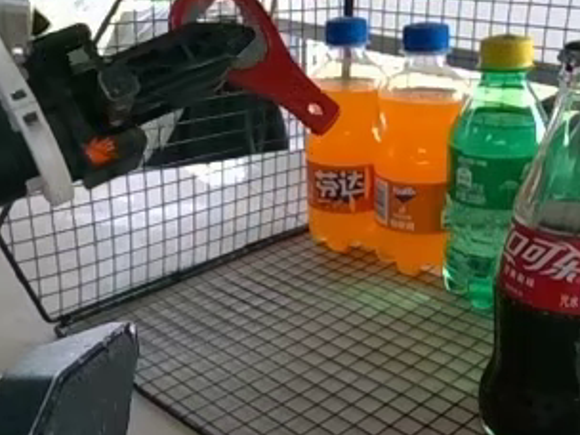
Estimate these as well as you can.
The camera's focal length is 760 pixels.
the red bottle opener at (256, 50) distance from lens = 14.3 inches
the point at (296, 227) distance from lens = 23.2 inches
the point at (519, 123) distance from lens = 16.6 inches
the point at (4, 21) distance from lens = 12.1 inches
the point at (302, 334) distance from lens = 17.2 inches
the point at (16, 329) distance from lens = 17.6 inches
